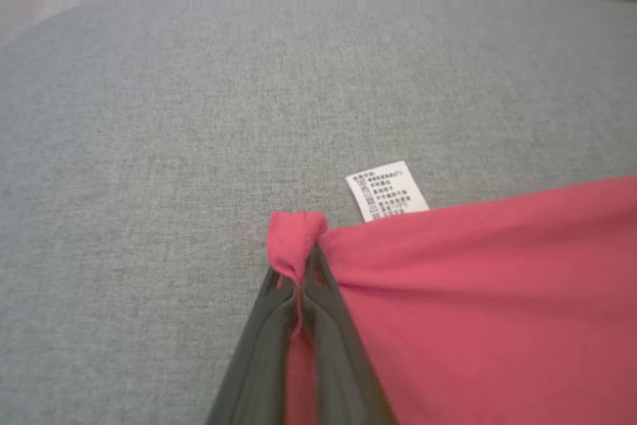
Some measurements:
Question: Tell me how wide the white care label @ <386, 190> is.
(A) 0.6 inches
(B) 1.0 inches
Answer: B

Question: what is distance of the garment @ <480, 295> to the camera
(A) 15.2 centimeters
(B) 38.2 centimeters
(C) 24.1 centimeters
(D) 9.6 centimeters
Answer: D

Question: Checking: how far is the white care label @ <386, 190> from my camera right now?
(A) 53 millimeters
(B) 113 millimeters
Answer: B

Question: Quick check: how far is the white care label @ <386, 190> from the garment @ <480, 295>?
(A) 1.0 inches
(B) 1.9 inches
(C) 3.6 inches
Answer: B

